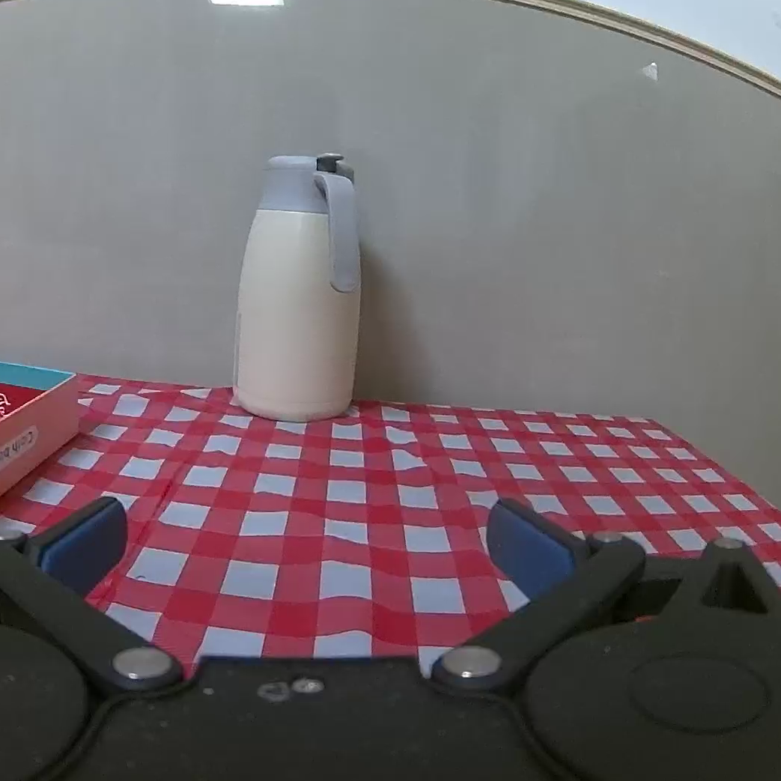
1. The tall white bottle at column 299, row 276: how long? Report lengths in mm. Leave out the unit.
260
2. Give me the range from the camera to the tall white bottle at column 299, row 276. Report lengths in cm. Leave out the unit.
52.8
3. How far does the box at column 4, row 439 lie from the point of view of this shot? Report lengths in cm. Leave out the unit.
35.9
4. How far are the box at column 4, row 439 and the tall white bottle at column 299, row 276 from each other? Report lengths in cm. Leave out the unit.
30.4
